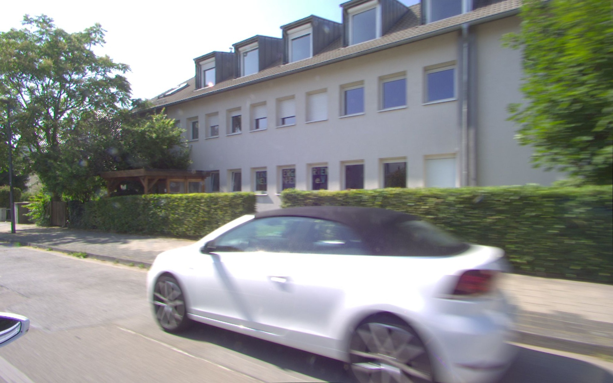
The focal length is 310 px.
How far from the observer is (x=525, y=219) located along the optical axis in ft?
17.6

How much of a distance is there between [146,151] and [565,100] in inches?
605

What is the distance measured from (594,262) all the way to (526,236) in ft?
3.04

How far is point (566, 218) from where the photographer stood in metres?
5.02

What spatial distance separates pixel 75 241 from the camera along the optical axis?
10823 millimetres

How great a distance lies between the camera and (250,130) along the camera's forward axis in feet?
51.3

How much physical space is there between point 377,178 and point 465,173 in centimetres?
306

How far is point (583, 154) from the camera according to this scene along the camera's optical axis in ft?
18.8

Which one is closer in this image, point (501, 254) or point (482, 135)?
point (501, 254)

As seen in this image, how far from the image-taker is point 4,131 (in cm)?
1400

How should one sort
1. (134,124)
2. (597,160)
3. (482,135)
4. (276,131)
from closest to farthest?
1. (597,160)
2. (482,135)
3. (276,131)
4. (134,124)

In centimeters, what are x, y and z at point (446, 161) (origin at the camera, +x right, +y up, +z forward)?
(486, 122, 1094)

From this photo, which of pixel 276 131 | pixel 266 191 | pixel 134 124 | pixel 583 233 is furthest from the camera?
pixel 134 124

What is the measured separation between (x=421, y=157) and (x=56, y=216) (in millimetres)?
18870

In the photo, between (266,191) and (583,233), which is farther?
(266,191)

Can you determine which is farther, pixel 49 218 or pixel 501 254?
pixel 49 218

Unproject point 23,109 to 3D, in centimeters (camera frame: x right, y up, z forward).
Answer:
(-1385, 411, 1530)

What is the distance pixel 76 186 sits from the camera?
1341 cm

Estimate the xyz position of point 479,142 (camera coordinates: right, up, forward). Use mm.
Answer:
(5595, 1699, 10154)

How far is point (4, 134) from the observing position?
14.0 m

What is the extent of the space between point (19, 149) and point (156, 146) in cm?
612

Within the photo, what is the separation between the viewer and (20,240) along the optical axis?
11434 mm

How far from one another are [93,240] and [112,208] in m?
2.22
